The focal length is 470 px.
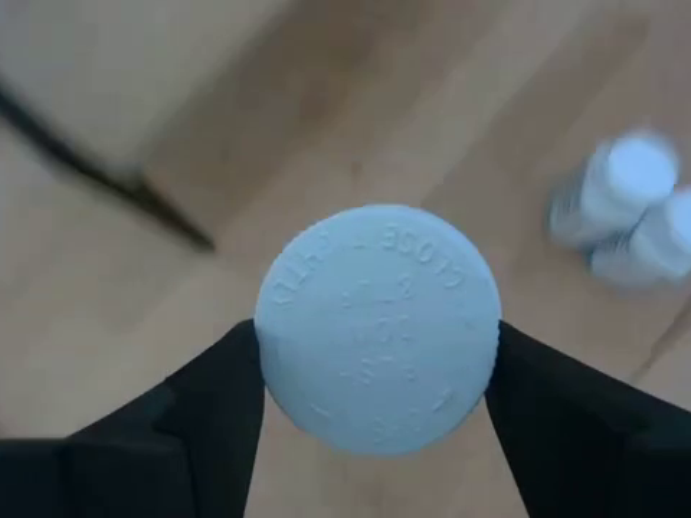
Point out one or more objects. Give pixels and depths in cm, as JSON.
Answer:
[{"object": "white-capped bottle", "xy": [377, 330], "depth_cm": 9.3}]

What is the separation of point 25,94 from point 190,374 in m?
0.40

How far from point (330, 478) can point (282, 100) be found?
10.98 inches

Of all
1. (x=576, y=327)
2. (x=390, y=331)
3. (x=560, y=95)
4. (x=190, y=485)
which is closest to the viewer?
(x=190, y=485)

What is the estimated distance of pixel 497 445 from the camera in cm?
31.5

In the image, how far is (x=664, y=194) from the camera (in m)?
0.27

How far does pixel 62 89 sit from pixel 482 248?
1.152ft

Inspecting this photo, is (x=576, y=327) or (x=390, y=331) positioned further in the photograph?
(x=576, y=327)

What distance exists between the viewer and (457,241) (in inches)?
3.60

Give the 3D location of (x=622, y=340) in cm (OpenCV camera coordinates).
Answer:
(19.4, 5.7, 32.9)

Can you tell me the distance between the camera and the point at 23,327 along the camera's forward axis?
0.33 meters

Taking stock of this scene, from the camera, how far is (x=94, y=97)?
0.36 m

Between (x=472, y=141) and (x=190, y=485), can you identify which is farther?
(x=472, y=141)

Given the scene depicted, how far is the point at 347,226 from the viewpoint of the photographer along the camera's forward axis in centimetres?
9.4

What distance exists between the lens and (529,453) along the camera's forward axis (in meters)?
0.08

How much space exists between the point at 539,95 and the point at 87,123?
1.158 feet

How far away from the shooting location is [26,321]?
12.95 inches

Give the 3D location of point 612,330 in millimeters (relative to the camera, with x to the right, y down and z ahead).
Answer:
(187, 50, 330)
